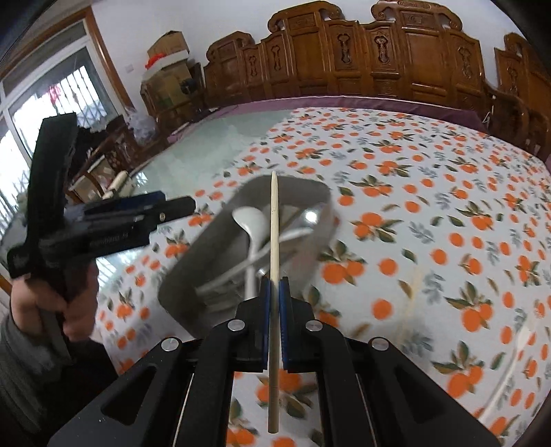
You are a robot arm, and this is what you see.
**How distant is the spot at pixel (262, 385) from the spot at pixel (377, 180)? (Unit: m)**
roughly 0.311 m

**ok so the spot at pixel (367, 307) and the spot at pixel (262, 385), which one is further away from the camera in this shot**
The spot at pixel (367, 307) is the farther one.

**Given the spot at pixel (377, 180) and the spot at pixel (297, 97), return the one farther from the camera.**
My answer is the spot at pixel (297, 97).

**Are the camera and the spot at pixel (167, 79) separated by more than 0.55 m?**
yes

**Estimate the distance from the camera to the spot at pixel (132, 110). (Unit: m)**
The depth is 1.515 m.

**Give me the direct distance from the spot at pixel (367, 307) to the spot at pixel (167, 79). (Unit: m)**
My estimate is 2.101 m.

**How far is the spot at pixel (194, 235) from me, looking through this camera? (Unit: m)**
I'd say 0.329 m.

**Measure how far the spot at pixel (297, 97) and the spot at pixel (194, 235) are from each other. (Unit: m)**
It's about 1.245 m.

